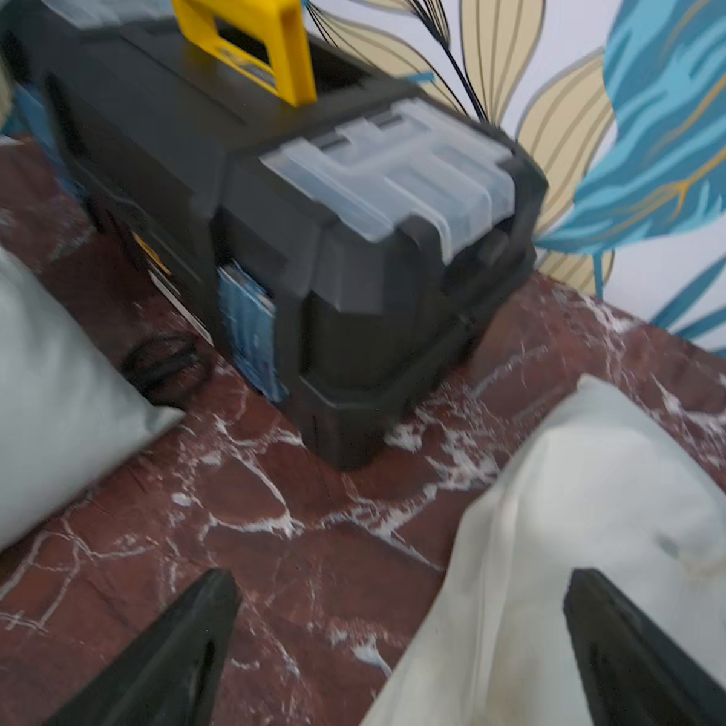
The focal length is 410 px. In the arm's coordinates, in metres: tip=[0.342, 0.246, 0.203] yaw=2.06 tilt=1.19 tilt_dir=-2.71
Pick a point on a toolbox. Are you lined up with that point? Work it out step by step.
Toolbox: pixel (326, 215)
Where the gripper would land if lowered straight down: (353, 680)
Gap right in the picture ≈ -0.035 m
Gap up in the picture ≈ 0.147 m
Picture right, in the arm's axes = (cos(yaw), sin(yaw)) = (cos(2.06), sin(2.06)) = (-0.470, 0.883)
Picture up, in the arm's axes = (-sin(yaw), cos(yaw)) = (-0.883, -0.470)
Move = gap right × picture right + gap up × picture up = -0.035 × (-0.470, 0.883) + 0.147 × (-0.883, -0.470) = (-0.113, -0.100) m
Goal = tip + move = (0.342, 0.246) + (-0.113, -0.100) = (0.229, 0.146) m
Distance to move = √((-0.113)² + (-0.100)²) = 0.151 m
Lined up (within 0.02 m)? 0.151 ≥ 0.02, so no
